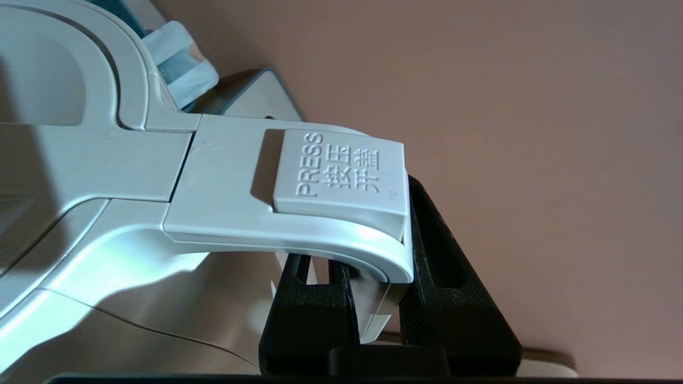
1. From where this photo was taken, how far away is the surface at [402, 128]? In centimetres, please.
38.4 centimeters
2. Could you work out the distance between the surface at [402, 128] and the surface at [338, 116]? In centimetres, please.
7.7 centimeters
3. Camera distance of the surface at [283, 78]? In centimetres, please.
38.9 centimeters
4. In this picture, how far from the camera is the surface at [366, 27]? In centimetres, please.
31.8 centimeters
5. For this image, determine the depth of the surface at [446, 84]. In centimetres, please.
33.0 centimeters
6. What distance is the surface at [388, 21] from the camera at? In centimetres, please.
30.6 centimeters
